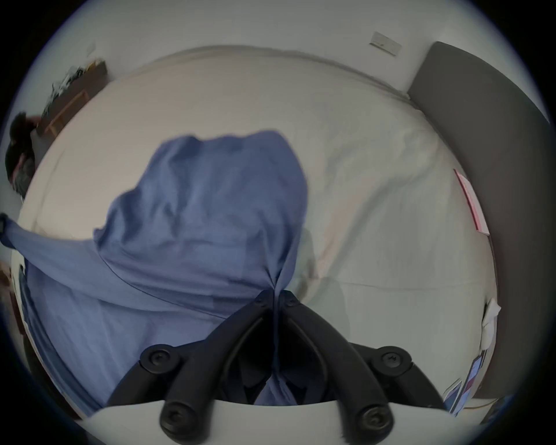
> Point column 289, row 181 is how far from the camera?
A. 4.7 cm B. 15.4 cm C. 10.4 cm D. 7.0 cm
B
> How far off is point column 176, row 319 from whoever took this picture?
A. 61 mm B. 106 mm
B
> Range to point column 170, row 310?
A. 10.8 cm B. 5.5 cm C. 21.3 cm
A
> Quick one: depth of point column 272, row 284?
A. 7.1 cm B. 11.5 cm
B
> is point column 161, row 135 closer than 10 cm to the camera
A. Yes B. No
B
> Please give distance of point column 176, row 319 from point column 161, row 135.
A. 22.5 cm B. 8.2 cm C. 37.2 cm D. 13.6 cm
A
